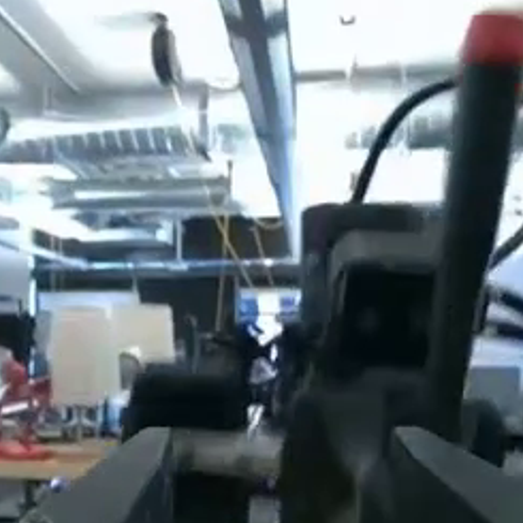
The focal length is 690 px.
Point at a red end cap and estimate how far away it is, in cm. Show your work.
Pixel: (496, 43)
Edges: (497, 11), (497, 65)
Size in the image = 65 - 11 = 54 px
Real size ≈ 1.2 cm
Distance from the camera = focal length × real size / size in the image = 690 × 1.2 / 54 = 15.3 cm
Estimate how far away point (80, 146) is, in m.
4.586
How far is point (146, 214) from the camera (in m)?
5.449
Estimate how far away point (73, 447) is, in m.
2.185
